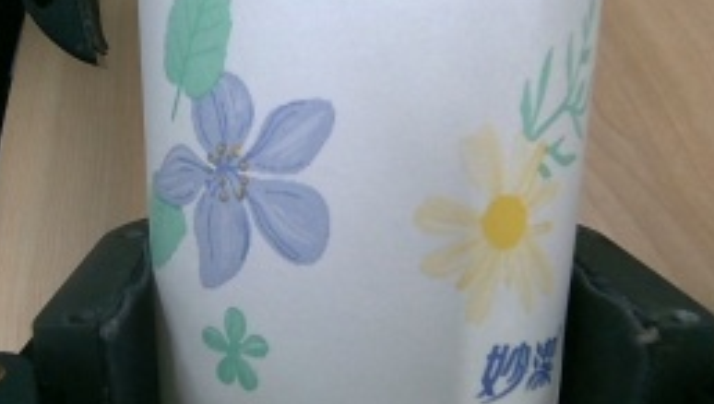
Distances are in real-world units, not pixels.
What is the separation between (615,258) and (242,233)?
2.06 inches

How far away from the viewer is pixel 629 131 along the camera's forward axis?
0.240 metres

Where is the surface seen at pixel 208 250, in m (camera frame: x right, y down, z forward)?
(-0.017, 0.006, 0.067)

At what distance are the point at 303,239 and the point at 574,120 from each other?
3.3 centimetres

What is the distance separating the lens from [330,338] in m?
0.065

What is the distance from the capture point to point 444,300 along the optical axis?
2.59 inches

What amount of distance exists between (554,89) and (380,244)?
2.5 centimetres

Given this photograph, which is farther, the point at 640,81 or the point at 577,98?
the point at 640,81

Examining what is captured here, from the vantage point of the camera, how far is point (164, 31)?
0.216ft

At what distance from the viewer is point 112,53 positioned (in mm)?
295

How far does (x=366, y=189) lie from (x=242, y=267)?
0.016 meters

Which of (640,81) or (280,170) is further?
(640,81)

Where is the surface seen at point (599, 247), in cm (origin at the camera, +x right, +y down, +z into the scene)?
(3.4, 0.7, 8.9)

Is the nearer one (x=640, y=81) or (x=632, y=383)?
(x=632, y=383)

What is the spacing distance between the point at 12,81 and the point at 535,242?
30.1cm

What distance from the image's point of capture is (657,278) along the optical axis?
0.265 feet

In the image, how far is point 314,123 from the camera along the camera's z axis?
0.201 feet

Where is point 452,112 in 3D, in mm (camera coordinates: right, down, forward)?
(9, -9, 62)

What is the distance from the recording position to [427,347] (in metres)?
0.066

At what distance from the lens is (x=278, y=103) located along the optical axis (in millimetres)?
61

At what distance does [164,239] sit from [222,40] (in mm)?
25
